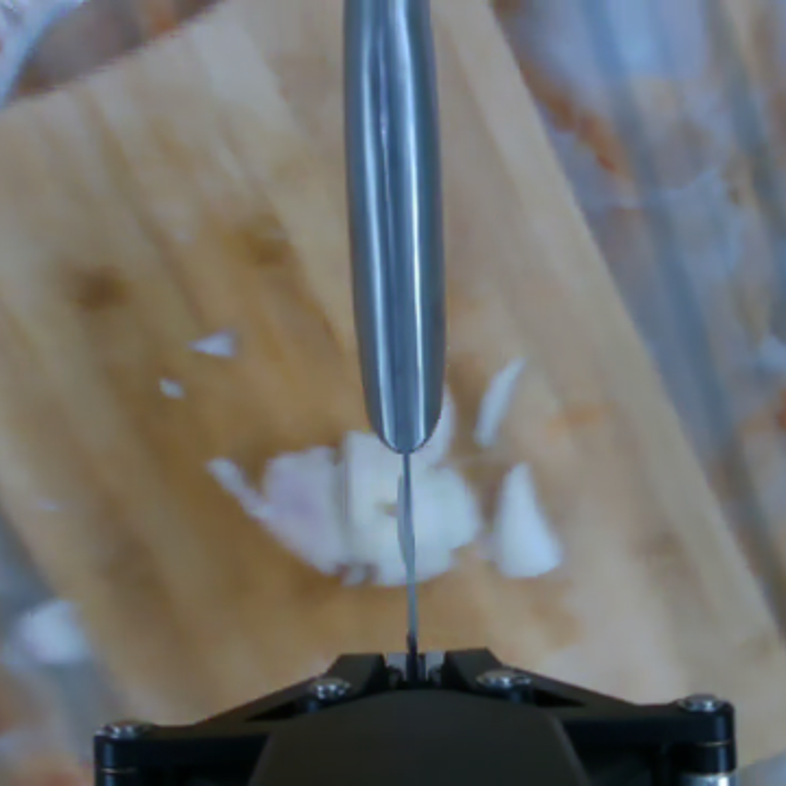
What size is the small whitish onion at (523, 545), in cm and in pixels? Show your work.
True span ≈ 3.4 cm
Edge pixels: (502, 493), (536, 576)
Apparent span = √((536 − 502)² + (576 − 493)²) = 90 px
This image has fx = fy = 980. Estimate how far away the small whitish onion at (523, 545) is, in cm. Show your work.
Depth = focal length × true span / apparent span = 980 × 3.4 / 90 = 37.0 cm
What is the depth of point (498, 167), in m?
0.347
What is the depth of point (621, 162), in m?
0.363
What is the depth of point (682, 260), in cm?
36.9
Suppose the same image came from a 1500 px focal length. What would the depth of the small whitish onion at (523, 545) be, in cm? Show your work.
Depth = focal length × true span / apparent span = 1500 × 3.4 / 90 = 56.7 cm
